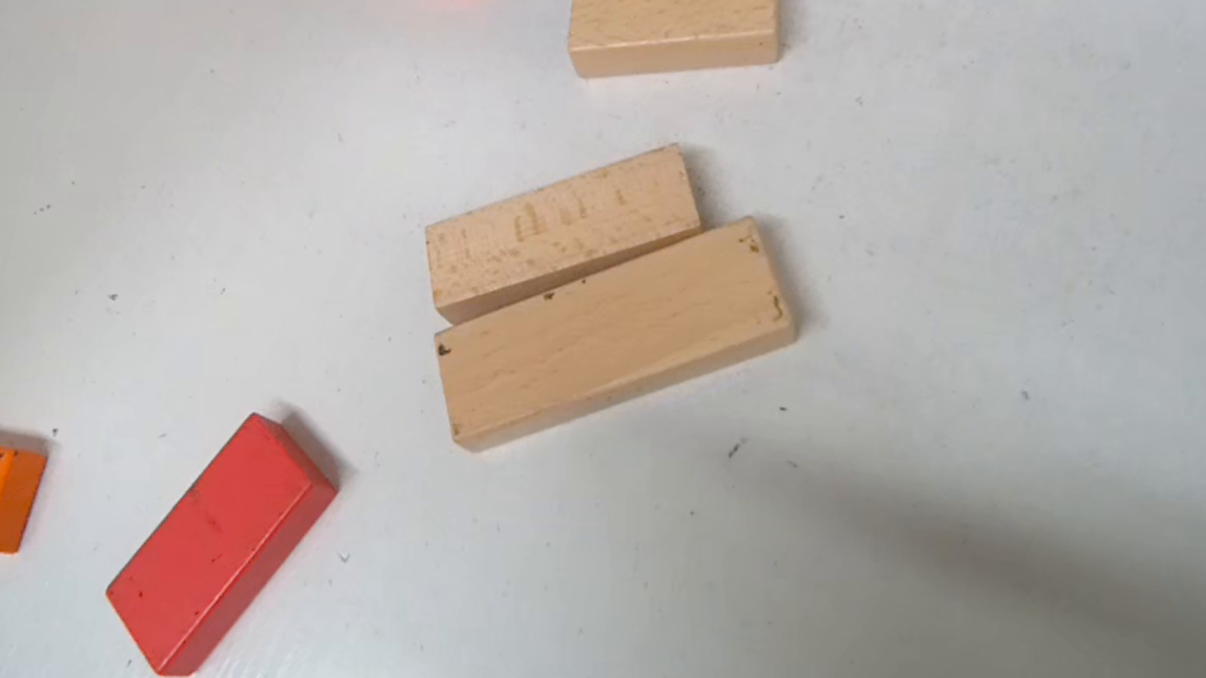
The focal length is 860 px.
**Work out how far the short beige plank at (672, 314) is from the camera's viewpoint. Use centimetres. A rough figure will do. Digits only.**
22

**how long is the short beige plank at (672, 314) actually, not in the image
Use centimetres. A rough figure will do. Digits only.**
9

**Estimate the short beige plank at (672, 314)'s real width, not how big it looks in the image. Use centimetres. A rough figure will do. Digits only.**
3

